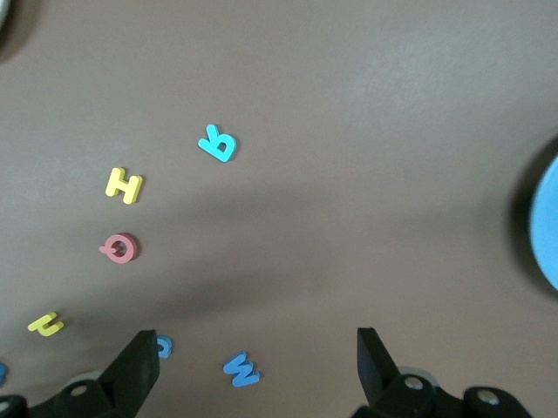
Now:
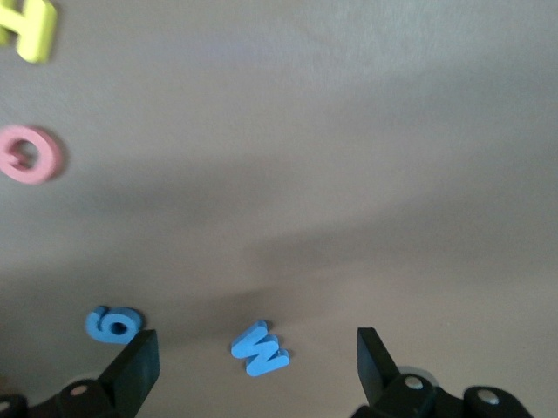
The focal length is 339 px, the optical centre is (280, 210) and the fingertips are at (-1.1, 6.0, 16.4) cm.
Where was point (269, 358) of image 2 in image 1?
[246, 375]
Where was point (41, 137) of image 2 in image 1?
[127, 238]
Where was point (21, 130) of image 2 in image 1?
[117, 236]
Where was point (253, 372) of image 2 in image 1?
[236, 384]
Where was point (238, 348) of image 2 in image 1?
[227, 367]
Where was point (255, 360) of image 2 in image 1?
[237, 376]
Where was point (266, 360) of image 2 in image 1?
[244, 376]
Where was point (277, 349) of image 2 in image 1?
[252, 370]
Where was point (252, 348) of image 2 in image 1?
[236, 368]
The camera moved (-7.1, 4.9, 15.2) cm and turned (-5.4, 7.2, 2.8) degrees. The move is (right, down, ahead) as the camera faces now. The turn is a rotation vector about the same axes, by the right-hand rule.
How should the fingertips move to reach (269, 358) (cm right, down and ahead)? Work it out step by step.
Match in image 1: (246, 375)
Lens distortion: small
With the camera's turn undone = (246, 375) rotated by (5.4, -7.2, -2.8) degrees = (212, 342)
Parallax in x = 212 - 269 = -57 px
Pixels from centre = 212 - 280 = -68 px
Depth = (focal length × move right - pixels from centre × move ahead) / parallax = (339 × (-7.1) - (-68) × 15.2) / (-57) = (-2406.9 - (-1033.6)) / (-57) = -1373.3 / (-57) = 24.1 cm
Right of the camera = (x - centre x) × depth / focal length = (269 - 280) × 24.1 / 339 = -0.8 cm
Down from the camera = (y - centre y) × depth / focal length = (358 - 210) × 24.1 / 339 = 10.5 cm
Offset = (right, down, depth) - fingertips = (-0.8, 10.5, 24.1) - (-1.1, 6.0, 16.4) = (0.3, 4.5, 7.7) cm
Between the fingers? no
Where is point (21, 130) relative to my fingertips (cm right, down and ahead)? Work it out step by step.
Match in image 1: (117, 236)
Lens distortion: small
With the camera's turn undone = (117, 236) rotated by (5.4, -7.2, -2.8) degrees = (62, 214)
Parallax in y = 214 - 130 = 84 px
Pixels from centre = 214 - 210 = 4 px
Depth = (focal length × move down - pixels from centre × move ahead) / parallax = (339 × 4.9 - 4 × 15.2) / 84 = (1661.1 - 60.8) / 84 = 1600.3 / 84 = 19.1 cm
Right of the camera ≈ -14.9 cm
Down from the camera ≈ -4.6 cm
Offset = (right, down, depth) - fingertips = (-14.9, -4.6, 19.1) - (-1.1, 6.0, 16.4) = (-13.8, -10.6, 2.7) cm
Between the fingers? no
